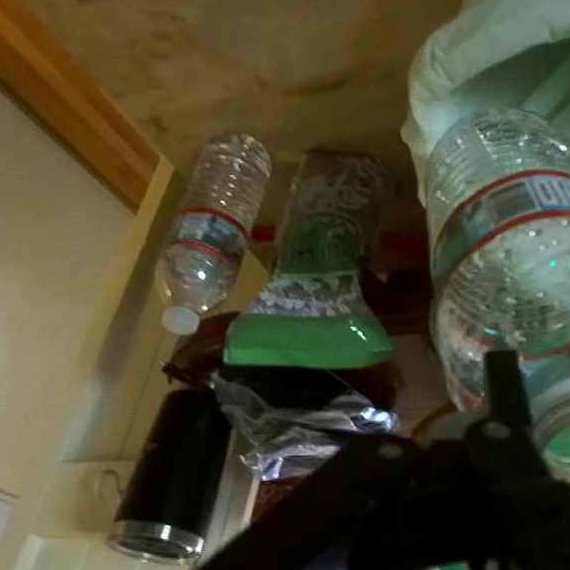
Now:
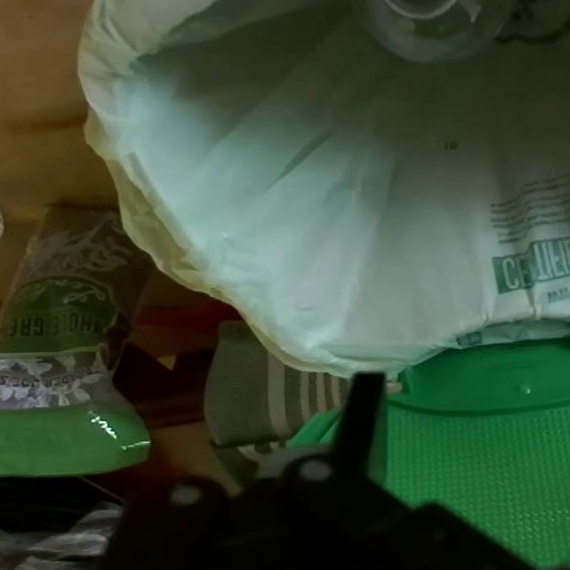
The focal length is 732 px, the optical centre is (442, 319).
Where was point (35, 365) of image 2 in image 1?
[309, 283]
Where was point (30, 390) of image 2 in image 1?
[305, 302]
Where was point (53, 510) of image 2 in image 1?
[311, 394]
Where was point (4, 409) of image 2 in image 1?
[288, 316]
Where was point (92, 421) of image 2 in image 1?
[351, 329]
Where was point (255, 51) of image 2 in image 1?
[519, 62]
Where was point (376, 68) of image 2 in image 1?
out of view
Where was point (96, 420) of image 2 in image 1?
[354, 328]
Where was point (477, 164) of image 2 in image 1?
out of view
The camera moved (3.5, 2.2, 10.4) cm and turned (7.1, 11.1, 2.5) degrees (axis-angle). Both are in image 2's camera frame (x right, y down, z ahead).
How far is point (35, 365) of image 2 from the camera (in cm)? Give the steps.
Match in image 1: (309, 283)
Lens distortion: small
With the camera's turn undone = (309, 283) rotated by (-7.1, -11.1, -2.5) degrees = (155, 384)
Disparity in x = 155 - 35 = 120 px
Pixels from centre = 155 - 442 = -287 px
Depth = (focal length * move right - pixels from centre * move ahead) / disparity = (732 * 3.5 - (-287) * 10.4) / 120 = (2562 - (-2984.8)) / 120 = 5546.8 / 120 = 46.2 cm
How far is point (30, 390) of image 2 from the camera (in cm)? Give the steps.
Match in image 1: (305, 302)
Lens distortion: small
With the camera's turn undone = (305, 302) rotated by (-7.1, -11.1, -2.5) degrees = (151, 405)
Disparity in x = 151 - 30 = 121 px
Pixels from centre = 151 - 442 = -291 px
Depth = (focal length * move right - pixels from centre * move ahead) / disparity = (732 * 3.5 - (-291) * 10.4) / 121 = (2562 - (-3026.4)) / 121 = 5588.4 / 121 = 46.2 cm
